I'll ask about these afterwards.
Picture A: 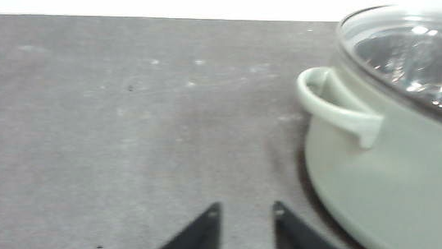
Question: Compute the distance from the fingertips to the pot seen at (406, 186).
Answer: approximately 137 mm

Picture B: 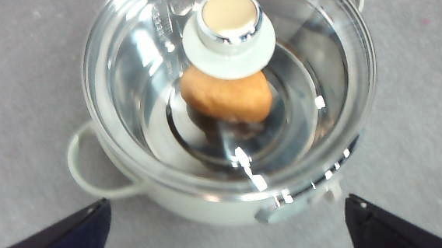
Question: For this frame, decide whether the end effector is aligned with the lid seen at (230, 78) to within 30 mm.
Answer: yes

